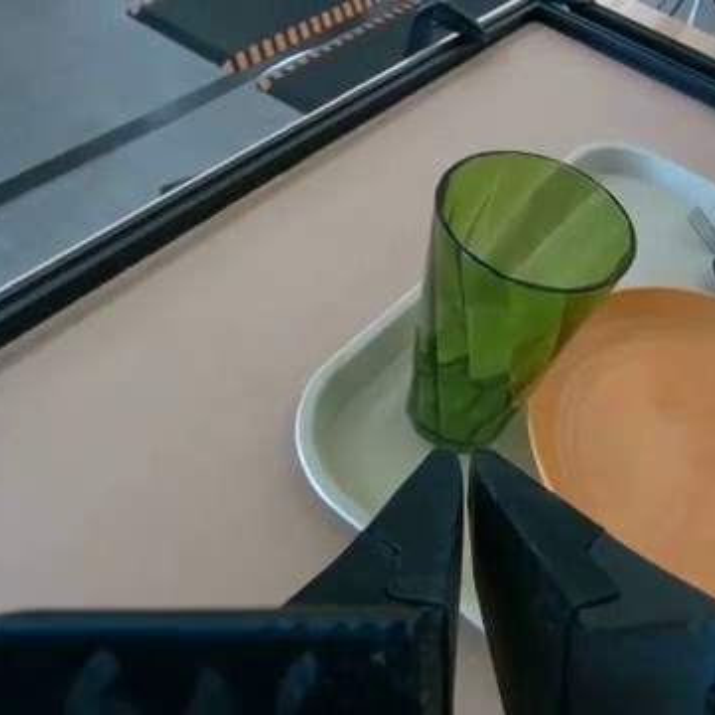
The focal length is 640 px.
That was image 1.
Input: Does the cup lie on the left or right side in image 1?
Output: right
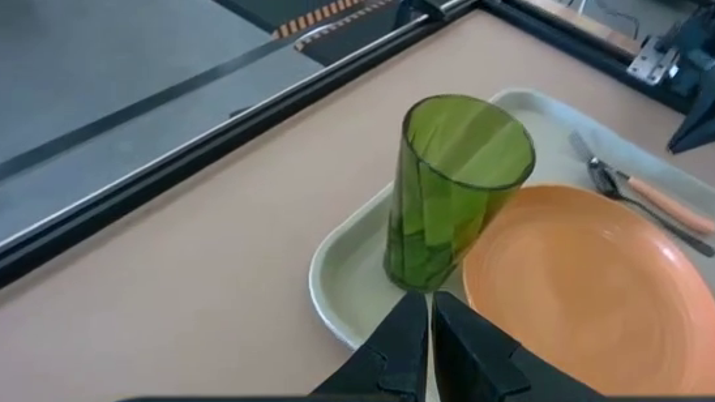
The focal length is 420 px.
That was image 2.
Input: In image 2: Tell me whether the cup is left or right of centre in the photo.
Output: right
